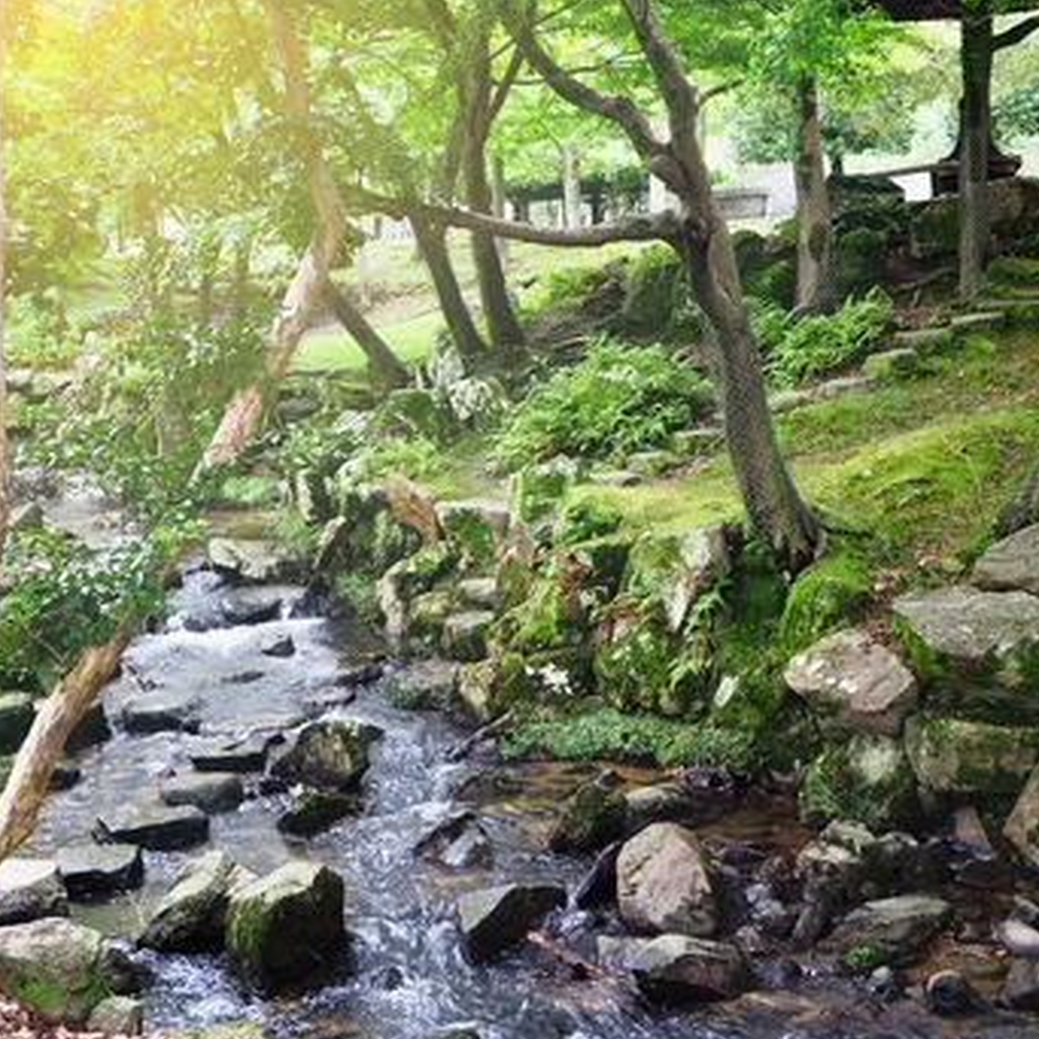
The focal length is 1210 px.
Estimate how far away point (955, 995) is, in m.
7.34
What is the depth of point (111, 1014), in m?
6.83
